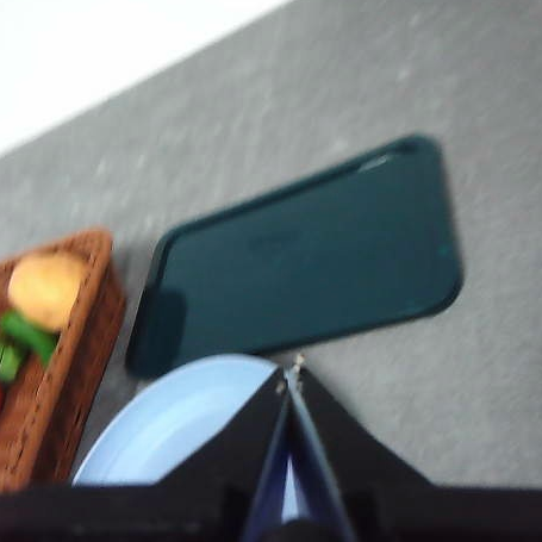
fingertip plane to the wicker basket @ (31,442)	18.1 cm.
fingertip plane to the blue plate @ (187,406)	19.9 cm.
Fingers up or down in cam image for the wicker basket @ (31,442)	Down.
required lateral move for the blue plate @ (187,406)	Left.
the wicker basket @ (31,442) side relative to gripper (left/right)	Left.
